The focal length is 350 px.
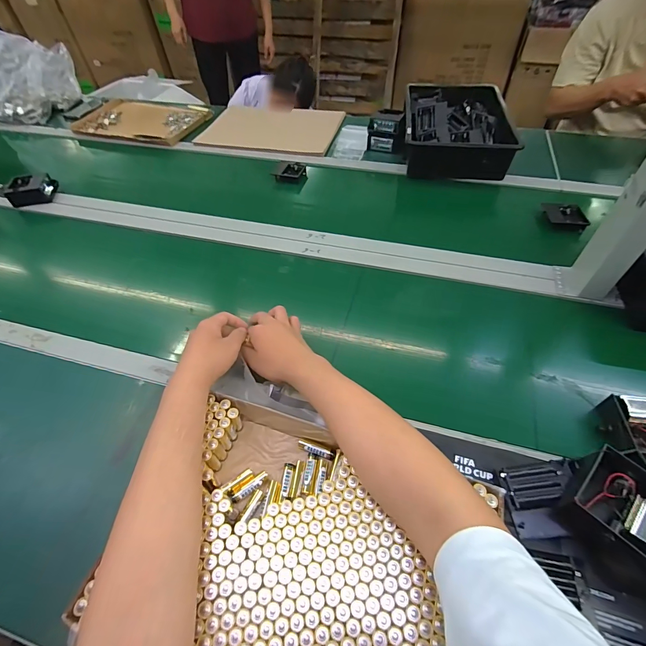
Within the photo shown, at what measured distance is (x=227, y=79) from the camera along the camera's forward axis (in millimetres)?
2167

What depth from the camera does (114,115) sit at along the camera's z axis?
1.234m

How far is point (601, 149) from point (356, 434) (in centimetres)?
131.2

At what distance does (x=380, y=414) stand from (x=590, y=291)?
497 millimetres

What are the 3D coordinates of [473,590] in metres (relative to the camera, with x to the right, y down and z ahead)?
(0.104, 0.184, 0.240)

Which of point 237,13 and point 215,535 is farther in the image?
point 237,13

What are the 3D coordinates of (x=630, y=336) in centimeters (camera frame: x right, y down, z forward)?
(55.1, 2.3, 62.5)

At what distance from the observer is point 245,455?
1.515ft

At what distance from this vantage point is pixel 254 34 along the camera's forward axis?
202.0cm

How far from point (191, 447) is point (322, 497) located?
0.505ft

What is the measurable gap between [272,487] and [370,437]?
0.154 meters

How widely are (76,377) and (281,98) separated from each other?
119.7cm

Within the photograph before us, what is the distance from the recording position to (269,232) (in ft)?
2.553

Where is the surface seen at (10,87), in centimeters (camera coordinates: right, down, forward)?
(-111.8, -84.2, 124.8)

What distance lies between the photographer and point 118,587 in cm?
28.6

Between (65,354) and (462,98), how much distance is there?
1.229 m

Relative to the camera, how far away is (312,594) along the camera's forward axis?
33.2 cm

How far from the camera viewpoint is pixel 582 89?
44.09 inches

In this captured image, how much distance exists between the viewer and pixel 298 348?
1.631 ft

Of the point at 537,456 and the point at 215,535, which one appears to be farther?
the point at 537,456

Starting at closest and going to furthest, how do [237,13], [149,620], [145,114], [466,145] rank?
1. [149,620]
2. [466,145]
3. [145,114]
4. [237,13]

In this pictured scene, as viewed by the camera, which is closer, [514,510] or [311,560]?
[311,560]

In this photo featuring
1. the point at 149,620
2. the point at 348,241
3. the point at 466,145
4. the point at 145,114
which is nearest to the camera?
the point at 149,620
